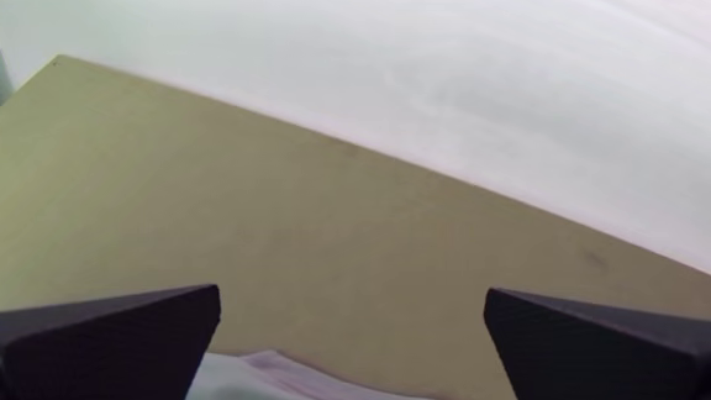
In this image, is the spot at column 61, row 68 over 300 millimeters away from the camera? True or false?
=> true
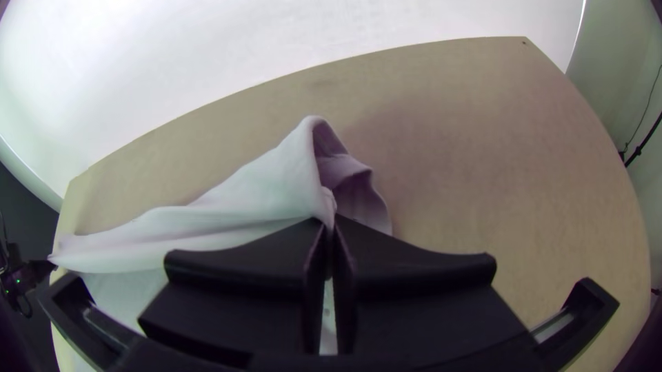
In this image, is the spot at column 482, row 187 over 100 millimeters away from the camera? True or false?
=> true
